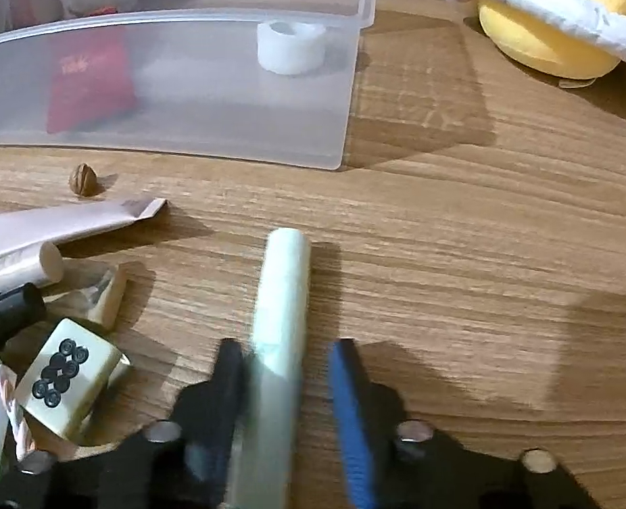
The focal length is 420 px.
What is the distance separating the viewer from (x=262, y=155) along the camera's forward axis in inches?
7.19

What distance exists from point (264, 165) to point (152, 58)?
69 millimetres

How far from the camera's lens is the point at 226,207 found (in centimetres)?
16.9

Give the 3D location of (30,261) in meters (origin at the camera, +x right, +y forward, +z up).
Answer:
(-0.095, 0.117, -0.003)

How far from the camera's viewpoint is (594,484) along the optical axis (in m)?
0.102

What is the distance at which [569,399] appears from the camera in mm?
121

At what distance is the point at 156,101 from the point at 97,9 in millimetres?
205

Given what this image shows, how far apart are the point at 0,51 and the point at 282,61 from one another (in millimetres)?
137

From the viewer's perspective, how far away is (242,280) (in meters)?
0.149

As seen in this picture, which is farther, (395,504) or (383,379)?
(383,379)

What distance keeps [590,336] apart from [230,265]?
144 mm

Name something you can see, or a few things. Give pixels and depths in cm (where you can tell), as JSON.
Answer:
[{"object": "clear plastic bin", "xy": [155, 86]}, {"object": "white cap", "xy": [291, 46], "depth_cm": 13.3}, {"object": "pale green tube", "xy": [274, 383], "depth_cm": 11.0}, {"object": "red pouch", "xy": [88, 86], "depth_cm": 15.6}, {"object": "nut", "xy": [86, 178], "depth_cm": 17.0}]

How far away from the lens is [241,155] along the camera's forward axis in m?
0.184

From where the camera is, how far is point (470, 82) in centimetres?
23.7

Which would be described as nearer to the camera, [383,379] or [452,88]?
[383,379]

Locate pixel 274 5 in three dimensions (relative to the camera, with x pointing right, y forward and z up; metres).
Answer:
(-0.025, 0.258, 0.177)

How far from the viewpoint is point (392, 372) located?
12.9 cm

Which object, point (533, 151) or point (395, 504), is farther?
point (533, 151)
